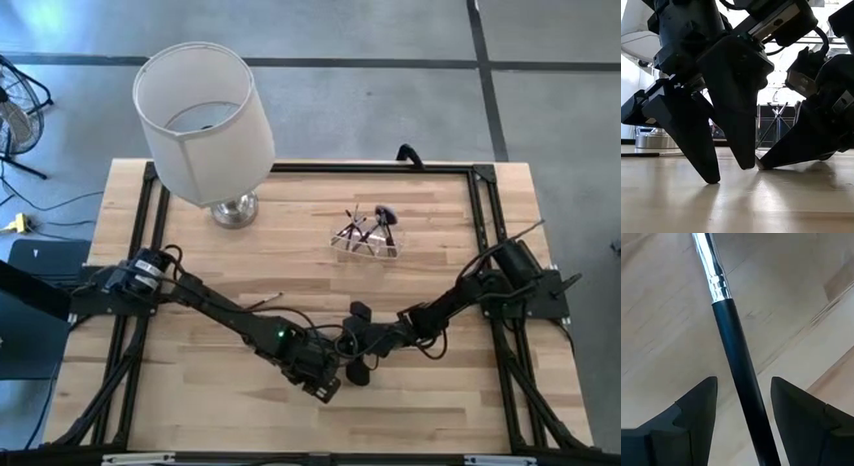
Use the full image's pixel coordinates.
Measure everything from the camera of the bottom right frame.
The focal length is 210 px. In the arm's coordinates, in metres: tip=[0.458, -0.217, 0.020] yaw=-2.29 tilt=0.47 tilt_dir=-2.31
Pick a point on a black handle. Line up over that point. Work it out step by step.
Black handle: at (736, 356)
Going straight down, the gripper lands at: (741, 382)
Gap right in the image: about -0.013 m
Gap up in the image: about 0.024 m
Image right, in the arm's axes = (cos(yaw), sin(yaw)) = (cos(-2.29), sin(-2.29)) = (-0.659, -0.752)
Image up, in the arm's axes = (-sin(yaw), cos(yaw)) = (0.752, -0.659)
Move = gap right * image right + gap up * image up = -0.013 * (-0.659, -0.752) + 0.024 * (0.752, -0.659) = (0.027, -0.006) m
Target = tip + move = (0.458, -0.217) + (0.027, -0.006) = (0.485, -0.223) m
Distance to move = sqrt(0.027^2 + (-0.006)^2) = 0.028 m
Lined up before moving (within 0.02 m)? 0.028 >= 0.02, so no
